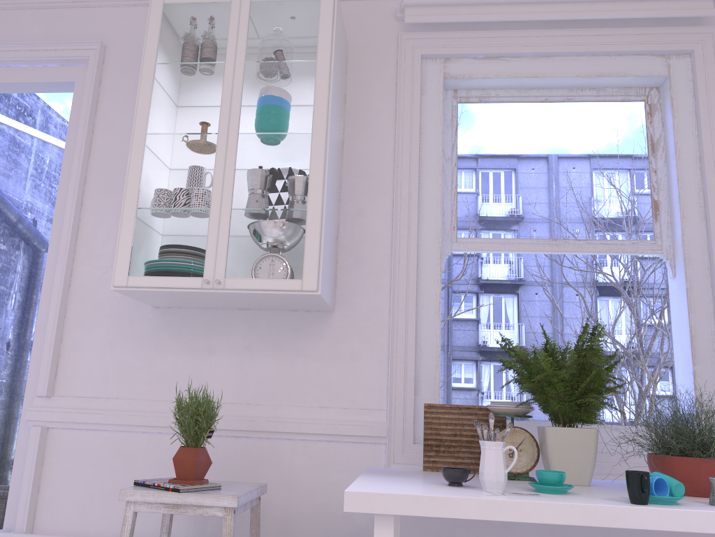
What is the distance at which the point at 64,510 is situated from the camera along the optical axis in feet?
8.54

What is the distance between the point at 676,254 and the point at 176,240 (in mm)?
2122

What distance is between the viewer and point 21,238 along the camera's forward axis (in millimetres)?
3716

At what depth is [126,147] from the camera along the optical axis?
9.76 feet

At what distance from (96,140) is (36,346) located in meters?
1.01

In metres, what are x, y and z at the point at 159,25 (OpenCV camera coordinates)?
(-0.85, -1.04, 2.65)

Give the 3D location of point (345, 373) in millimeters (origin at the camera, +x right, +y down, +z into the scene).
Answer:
(-52, 442, 2622)

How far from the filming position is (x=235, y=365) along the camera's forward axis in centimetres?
267

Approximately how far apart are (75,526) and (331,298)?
1.43 meters

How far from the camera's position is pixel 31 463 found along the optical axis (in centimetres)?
264

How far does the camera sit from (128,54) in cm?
309

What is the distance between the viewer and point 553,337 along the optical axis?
584 cm

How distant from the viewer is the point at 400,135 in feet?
9.32

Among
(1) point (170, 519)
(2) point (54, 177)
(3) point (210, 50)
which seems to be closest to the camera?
(1) point (170, 519)

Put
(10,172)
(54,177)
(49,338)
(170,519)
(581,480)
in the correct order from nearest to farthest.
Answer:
(581,480)
(170,519)
(49,338)
(10,172)
(54,177)

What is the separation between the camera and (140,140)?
2528 millimetres

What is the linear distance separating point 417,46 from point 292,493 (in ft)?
6.86

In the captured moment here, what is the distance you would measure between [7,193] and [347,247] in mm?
2249

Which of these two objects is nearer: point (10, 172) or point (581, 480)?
point (581, 480)

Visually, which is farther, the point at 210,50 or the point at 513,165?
the point at 513,165

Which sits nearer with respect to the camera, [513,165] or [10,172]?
[513,165]

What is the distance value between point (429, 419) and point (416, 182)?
1.08 metres

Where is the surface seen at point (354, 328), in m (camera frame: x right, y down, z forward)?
(-0.01, 0.26, 2.66)
